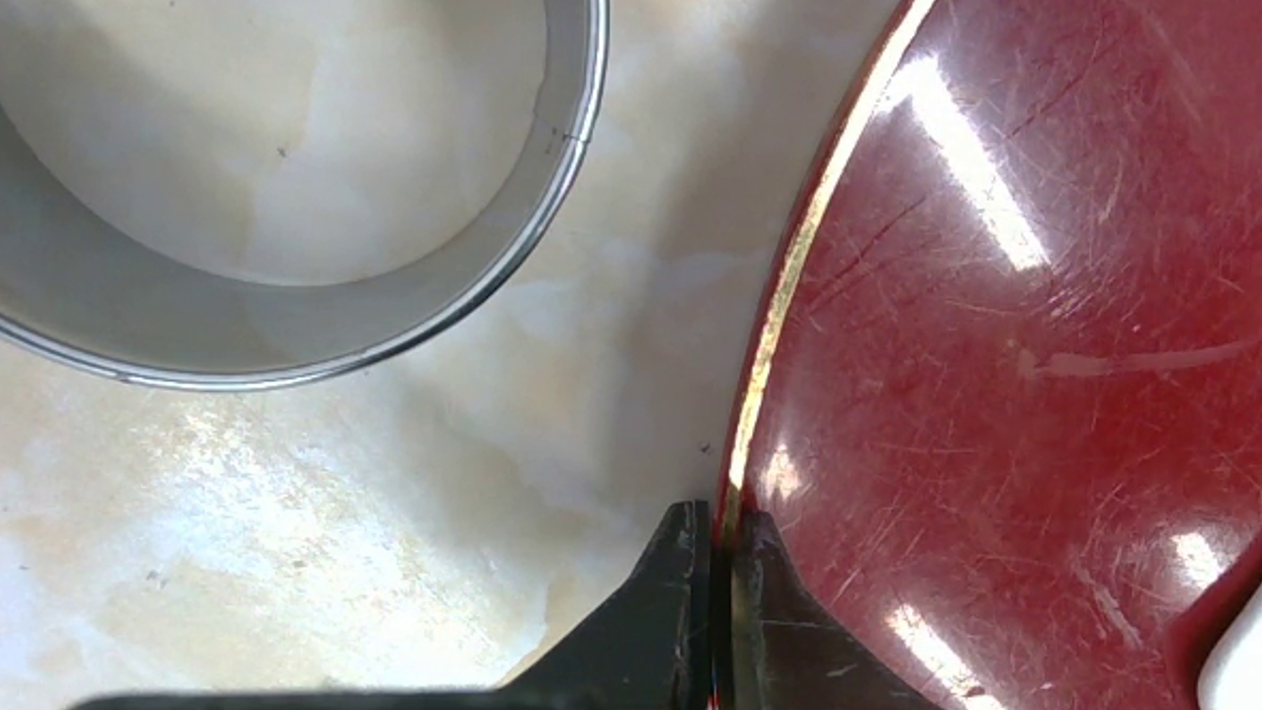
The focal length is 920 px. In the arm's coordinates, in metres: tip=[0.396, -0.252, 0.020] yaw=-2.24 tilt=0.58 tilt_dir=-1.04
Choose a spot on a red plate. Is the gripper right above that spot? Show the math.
Red plate: pixel (1214, 169)
Where the gripper would land: (716, 530)
Error right in the image ~ 0.081 m
Error up in the image ~ 0.057 m
Image right, in the arm's axes = (cos(yaw), sin(yaw)) = (cos(-2.24), sin(-2.24)) = (-0.620, -0.784)
Image up, in the arm's axes = (-sin(yaw), cos(yaw)) = (0.784, -0.620)
Move = error right * image right + error up * image up = 0.081 * (-0.620, -0.784) + 0.057 * (0.784, -0.620) = (-0.006, -0.099) m
Goal = tip + move = (0.396, -0.252) + (-0.006, -0.099) = (0.390, -0.351) m
Distance to move = sqrt((-0.006)**2 + (-0.099)**2) = 0.099 m
Lined up (within 0.02 m)? 0.099 >= 0.02, so no
